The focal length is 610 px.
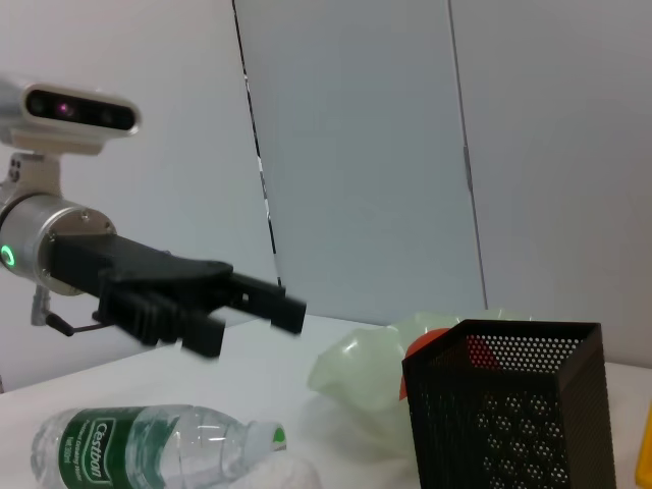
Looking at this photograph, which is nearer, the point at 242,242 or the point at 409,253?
the point at 409,253

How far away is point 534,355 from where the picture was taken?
32.8 cm

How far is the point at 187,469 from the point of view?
41.1 centimetres

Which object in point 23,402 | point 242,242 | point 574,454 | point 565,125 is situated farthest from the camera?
point 242,242

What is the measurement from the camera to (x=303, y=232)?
2.966 feet

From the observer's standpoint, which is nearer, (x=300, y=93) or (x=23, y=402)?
(x=23, y=402)

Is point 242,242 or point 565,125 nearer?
point 565,125

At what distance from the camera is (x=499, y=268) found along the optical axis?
25.23 inches

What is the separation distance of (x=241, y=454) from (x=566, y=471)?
226mm

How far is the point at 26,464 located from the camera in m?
0.524

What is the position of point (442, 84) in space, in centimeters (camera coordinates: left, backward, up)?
(-11.5, -65.1, 17.1)

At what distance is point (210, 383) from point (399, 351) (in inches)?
9.18

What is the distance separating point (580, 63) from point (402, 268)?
31.4 centimetres

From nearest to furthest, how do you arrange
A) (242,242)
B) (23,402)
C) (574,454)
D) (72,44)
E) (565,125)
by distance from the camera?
(574,454) < (565,125) < (23,402) < (72,44) < (242,242)

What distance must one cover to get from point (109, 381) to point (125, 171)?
0.286 meters

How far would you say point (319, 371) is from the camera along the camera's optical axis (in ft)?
1.595

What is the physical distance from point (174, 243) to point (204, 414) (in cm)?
49.2

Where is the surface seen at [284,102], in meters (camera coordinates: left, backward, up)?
(0.068, -0.875, 0.204)

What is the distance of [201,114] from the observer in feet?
2.961

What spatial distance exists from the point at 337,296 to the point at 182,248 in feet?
0.774

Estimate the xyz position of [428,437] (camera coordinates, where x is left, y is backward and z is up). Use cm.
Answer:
(-4.5, -29.1, -9.0)

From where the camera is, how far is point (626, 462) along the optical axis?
39.2 cm

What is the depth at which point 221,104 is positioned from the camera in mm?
918
